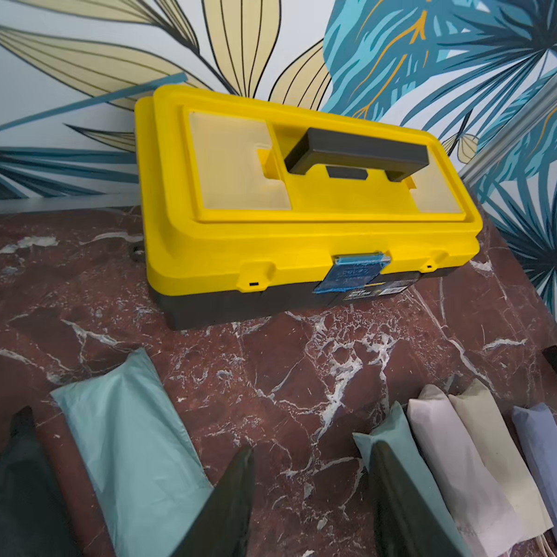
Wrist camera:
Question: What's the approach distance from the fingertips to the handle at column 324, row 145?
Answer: 0.193 metres

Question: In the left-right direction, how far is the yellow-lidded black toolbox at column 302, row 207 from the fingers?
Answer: left by 0.008 metres

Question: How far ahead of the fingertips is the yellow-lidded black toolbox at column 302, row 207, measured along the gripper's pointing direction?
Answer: 0.195 metres

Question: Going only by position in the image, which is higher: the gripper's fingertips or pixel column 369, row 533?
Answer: the gripper's fingertips

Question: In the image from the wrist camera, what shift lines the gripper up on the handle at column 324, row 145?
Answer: right by 0.009 metres; up by 0.064 metres

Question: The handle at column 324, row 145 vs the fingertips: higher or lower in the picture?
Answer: higher

